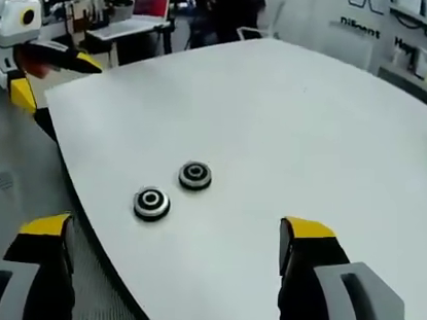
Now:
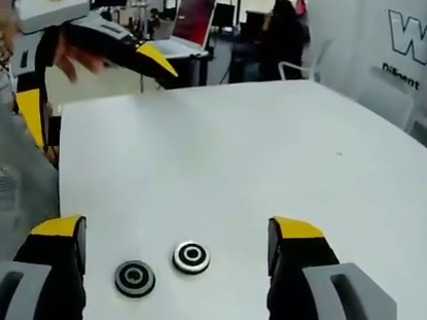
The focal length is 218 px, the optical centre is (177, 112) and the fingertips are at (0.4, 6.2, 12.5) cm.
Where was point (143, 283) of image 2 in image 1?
[159, 204]
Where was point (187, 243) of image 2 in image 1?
[189, 163]
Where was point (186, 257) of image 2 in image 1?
[190, 174]
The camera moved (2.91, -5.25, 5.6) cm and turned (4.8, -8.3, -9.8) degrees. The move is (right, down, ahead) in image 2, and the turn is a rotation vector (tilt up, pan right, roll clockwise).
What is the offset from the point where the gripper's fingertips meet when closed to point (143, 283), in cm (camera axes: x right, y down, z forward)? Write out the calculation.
In image 1: (159, 204)
Lens distortion: too large to triangulate
Depth by eye ≈ 16.9 cm
Right of the camera ≈ -3.5 cm
Down from the camera ≈ 17.4 cm
From the fingertips = (right, down, depth) - fingertips = (-3.5, 17.4, 16.9) - (0.4, 6.2, 12.5) = (-3.9, 11.2, 4.4) cm
Is that point where the fingertips would close? no
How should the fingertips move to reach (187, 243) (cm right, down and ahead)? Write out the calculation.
In image 1: (189, 163)
Lens distortion: too large to triangulate
Depth by eye ≈ 21.9 cm
Right of the camera ≈ 1.2 cm
Down from the camera ≈ 15.1 cm
From the fingertips = (right, down, depth) - fingertips = (1.2, 15.1, 21.9) - (0.4, 6.2, 12.5) = (0.8, 8.9, 9.4) cm
Is that point where the fingertips would close? no
